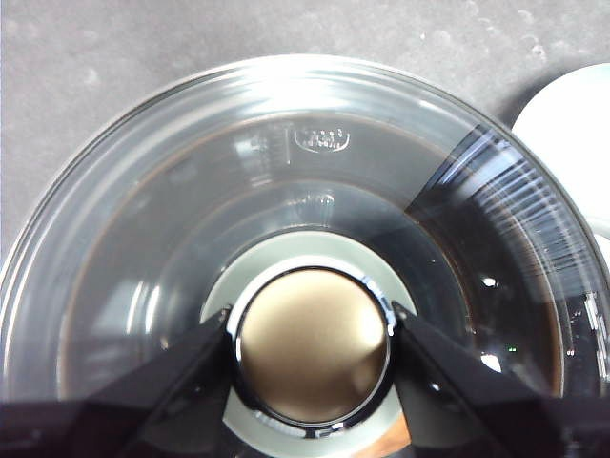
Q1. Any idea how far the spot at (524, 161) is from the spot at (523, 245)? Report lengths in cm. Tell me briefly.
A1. Between the spot at (524, 161) and the spot at (523, 245), the distance is 3.4 centimeters.

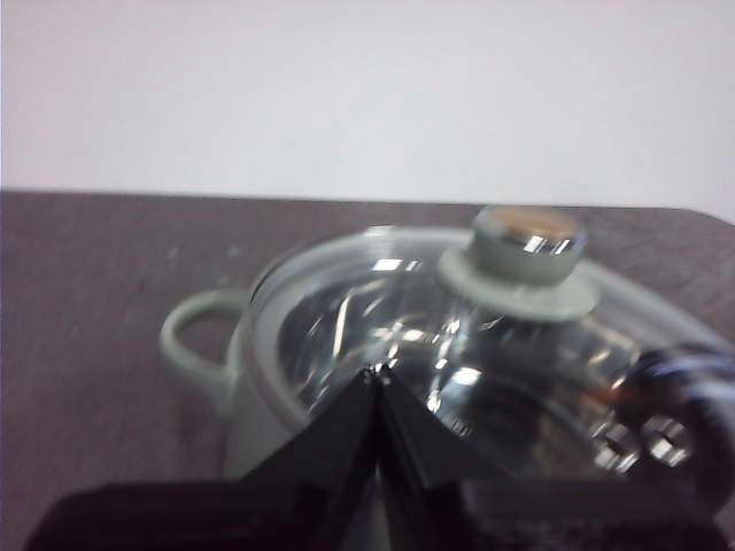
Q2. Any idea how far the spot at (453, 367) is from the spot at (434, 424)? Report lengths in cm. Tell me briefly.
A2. Between the spot at (453, 367) and the spot at (434, 424), the distance is 23.9 centimeters.

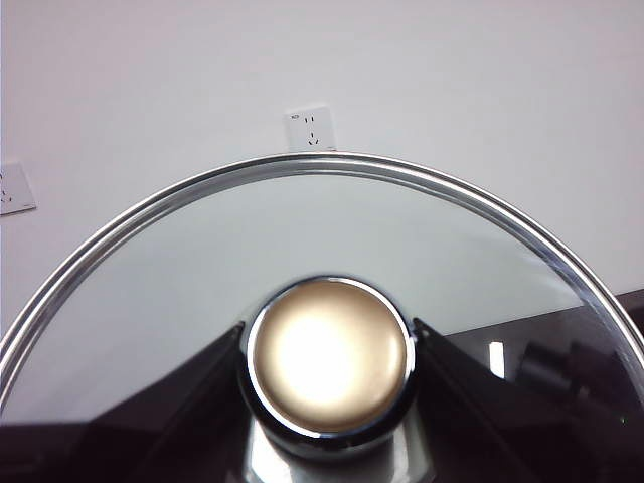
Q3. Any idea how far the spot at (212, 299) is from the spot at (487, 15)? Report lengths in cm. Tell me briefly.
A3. Between the spot at (212, 299) and the spot at (487, 15), the distance is 69.9 centimeters.

